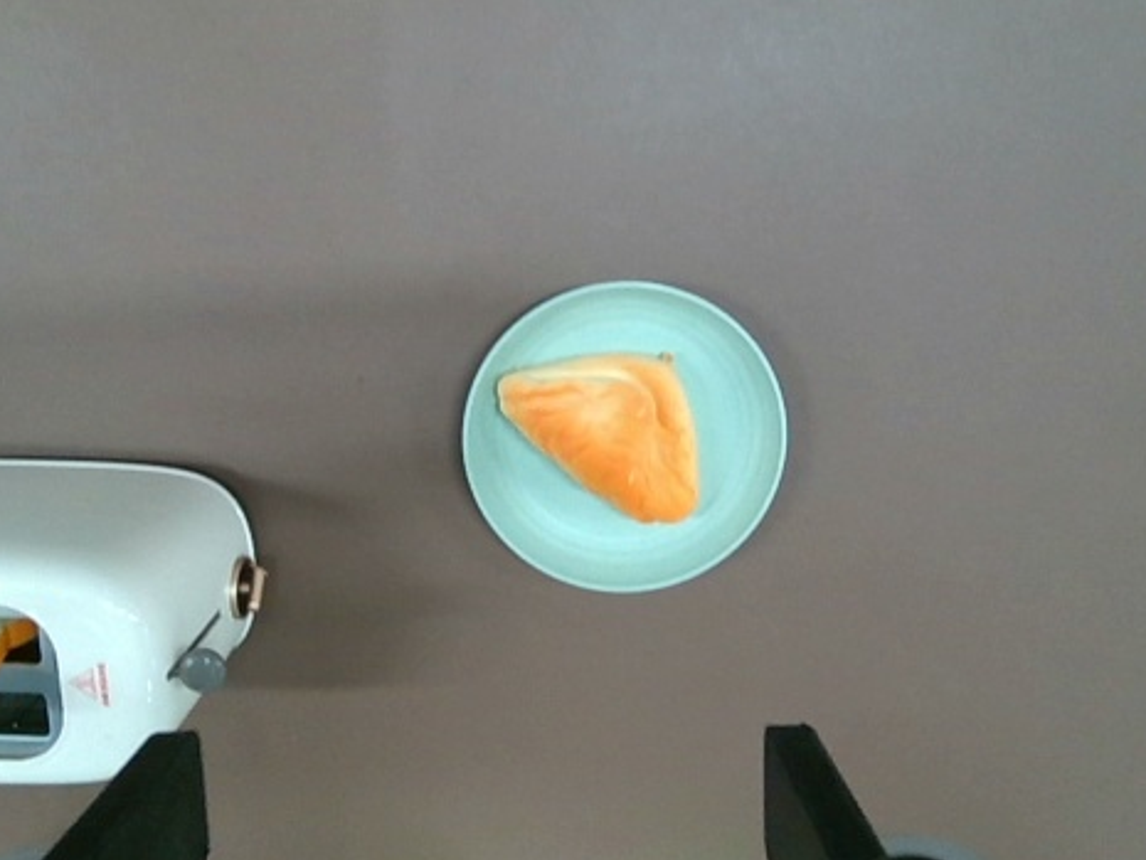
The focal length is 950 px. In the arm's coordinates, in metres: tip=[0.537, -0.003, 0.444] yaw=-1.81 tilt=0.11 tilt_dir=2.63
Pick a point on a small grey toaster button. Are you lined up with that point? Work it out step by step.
Small grey toaster button: at (205, 669)
Going straight down, the gripper lands at: (561, 311)
Gap right in the image ≈ -0.186 m
Gap up in the image ≈ -0.164 m
Image right, in the arm's axes = (cos(yaw), sin(yaw)) = (cos(-1.81), sin(-1.81)) = (-0.237, -0.972)
Image up, in the arm's axes = (-sin(yaw), cos(yaw)) = (0.972, -0.237)
Move = gap right · image right + gap up · image up = -0.186 · (-0.237, -0.972) + (-0.164) · (0.972, -0.237) = (-0.115, 0.220) m
New position = tip + move = (0.537, -0.003) + (-0.115, 0.220) = (0.422, 0.217) m
Length of the move = √((-0.115)² + 0.220²) = 0.248 m
Lined up (within 0.02 m)? 0.248 ≥ 0.02, so no
